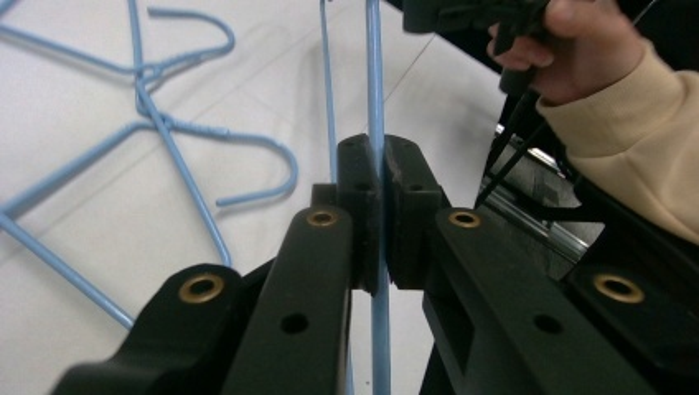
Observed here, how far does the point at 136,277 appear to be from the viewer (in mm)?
171

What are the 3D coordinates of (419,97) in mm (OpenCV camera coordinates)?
(66, -94, 337)

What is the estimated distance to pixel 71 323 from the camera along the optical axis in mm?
152

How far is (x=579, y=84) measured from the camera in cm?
26.5

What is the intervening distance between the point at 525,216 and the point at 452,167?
1212mm

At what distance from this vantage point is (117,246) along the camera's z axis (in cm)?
17.5

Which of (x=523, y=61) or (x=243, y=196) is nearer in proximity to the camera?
(x=243, y=196)

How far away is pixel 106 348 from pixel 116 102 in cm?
14.3

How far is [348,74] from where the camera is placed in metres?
0.316

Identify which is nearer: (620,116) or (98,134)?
(98,134)

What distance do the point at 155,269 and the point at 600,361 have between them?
183mm

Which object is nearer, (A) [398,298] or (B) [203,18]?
(A) [398,298]

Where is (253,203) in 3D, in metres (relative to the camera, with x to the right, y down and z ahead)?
(-0.058, 0.003, 0.215)

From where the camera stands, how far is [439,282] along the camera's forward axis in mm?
84

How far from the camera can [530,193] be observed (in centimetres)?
144.4

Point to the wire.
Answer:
(375, 99)

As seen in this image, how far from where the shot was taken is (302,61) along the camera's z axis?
30.2cm

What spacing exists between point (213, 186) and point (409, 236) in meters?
0.156
